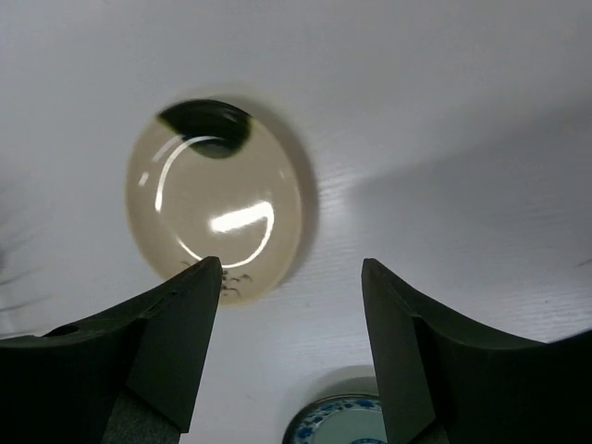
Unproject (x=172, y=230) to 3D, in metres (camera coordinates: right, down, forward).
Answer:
(-0.108, 0.009, 0.297)

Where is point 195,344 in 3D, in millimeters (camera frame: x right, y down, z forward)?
(-34, 39, 114)

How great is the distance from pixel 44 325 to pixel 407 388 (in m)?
0.433

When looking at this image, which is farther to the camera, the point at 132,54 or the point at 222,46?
the point at 132,54

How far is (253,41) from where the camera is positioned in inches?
9.48

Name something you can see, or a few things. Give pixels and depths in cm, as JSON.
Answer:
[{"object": "cream plate", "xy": [215, 199], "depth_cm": 27.6}]

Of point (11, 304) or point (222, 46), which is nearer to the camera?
point (222, 46)

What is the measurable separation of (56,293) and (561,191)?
1.438 ft

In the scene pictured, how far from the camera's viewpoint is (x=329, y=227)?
0.812 feet

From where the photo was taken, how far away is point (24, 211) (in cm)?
35.9

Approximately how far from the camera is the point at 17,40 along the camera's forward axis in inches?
12.46

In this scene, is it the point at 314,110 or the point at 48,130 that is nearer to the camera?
the point at 314,110

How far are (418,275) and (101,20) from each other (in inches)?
12.00

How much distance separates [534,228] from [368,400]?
156 mm

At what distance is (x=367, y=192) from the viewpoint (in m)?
0.234

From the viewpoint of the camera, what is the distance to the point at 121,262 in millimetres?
325

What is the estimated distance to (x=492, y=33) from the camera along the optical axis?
0.633ft

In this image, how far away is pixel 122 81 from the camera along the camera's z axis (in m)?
0.285
